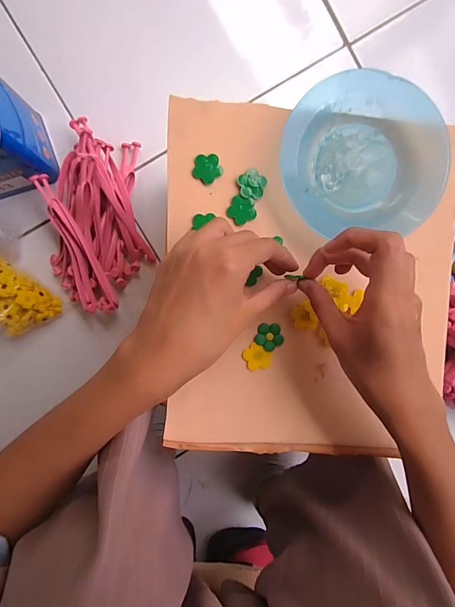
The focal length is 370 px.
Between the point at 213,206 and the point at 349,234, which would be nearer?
the point at 349,234

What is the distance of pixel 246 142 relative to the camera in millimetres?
295

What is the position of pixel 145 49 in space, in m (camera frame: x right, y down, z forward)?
(-0.122, -0.378, 0.546)

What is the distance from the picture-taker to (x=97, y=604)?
16.9cm

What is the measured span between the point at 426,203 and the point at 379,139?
0.210ft

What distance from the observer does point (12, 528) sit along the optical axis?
0.242 metres

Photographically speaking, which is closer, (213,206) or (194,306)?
(194,306)

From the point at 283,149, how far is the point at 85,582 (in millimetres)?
293

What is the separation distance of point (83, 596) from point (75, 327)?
16.39 inches

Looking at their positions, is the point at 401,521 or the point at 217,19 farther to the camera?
the point at 217,19

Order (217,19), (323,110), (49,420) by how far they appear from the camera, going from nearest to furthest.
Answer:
(49,420), (323,110), (217,19)

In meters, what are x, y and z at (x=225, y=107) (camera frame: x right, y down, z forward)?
(-0.002, -0.156, 0.292)

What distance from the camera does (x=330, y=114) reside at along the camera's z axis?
290 mm

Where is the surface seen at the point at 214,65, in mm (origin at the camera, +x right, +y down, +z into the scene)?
(-20, -365, 563)

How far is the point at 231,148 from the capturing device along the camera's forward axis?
295 millimetres

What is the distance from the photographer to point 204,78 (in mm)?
559

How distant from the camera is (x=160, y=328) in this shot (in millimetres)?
224

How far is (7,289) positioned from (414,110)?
1.593 ft

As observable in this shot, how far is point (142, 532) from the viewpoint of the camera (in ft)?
0.705

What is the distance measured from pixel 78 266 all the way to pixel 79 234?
0.044 m

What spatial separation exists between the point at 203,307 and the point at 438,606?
9.08 inches

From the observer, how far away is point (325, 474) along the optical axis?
0.416 meters

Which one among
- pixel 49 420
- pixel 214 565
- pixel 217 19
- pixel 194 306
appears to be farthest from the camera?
pixel 217 19
